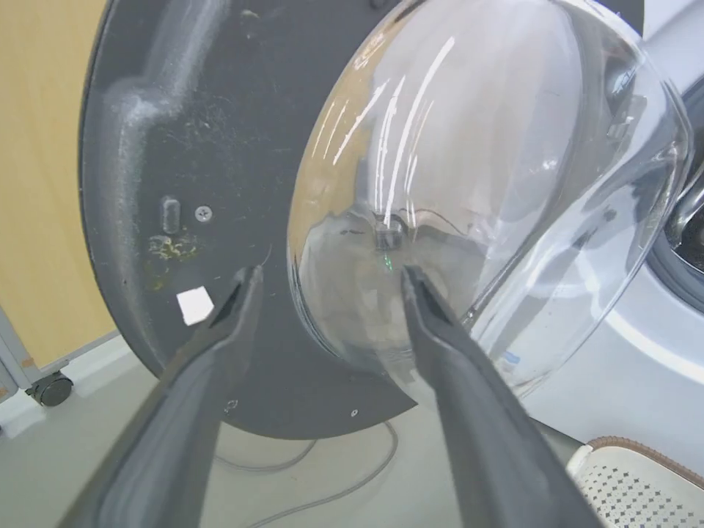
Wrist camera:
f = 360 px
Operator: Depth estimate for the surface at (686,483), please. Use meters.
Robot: 0.443m from the camera.
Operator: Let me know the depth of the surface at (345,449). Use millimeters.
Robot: I'd estimate 627mm.
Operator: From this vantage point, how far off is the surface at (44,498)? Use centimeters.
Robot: It's 57.4cm away.
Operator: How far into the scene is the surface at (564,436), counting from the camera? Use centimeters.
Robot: 62.2cm from the camera.
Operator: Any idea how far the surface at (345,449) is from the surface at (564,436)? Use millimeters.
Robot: Roughly 377mm.
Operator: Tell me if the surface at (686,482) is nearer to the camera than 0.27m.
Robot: no
